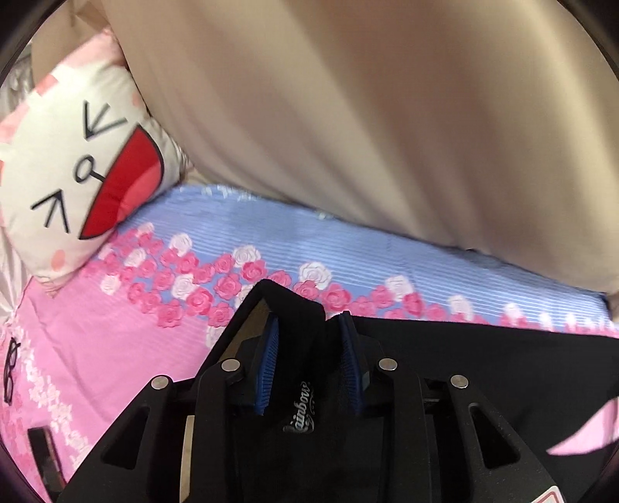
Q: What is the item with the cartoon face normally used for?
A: Resting your head
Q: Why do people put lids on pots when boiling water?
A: A lid traps heat so the water boils faster.
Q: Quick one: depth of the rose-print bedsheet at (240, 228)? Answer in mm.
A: 320 mm
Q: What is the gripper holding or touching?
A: It is gripping a piece of black fabric that looks like clothing.
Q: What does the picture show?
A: A black gripper is at a piece of black clothing on a pink and blue rose-print bedsheet, with a cartoon-face pillow and a beige curtain behind.
